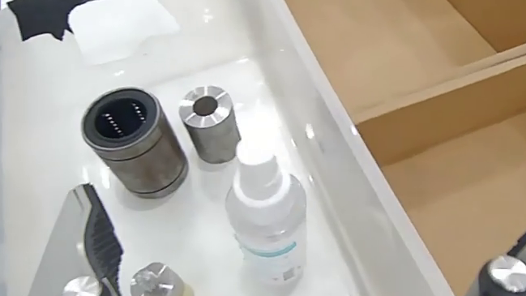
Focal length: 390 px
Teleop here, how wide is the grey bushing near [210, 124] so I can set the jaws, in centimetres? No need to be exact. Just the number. 3
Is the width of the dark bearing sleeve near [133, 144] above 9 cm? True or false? false
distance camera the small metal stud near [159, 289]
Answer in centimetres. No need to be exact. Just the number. 22
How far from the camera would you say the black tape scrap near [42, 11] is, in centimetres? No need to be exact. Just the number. 27
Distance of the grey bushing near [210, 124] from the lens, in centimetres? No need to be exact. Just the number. 27
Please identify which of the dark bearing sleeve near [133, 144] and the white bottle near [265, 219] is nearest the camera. white bottle
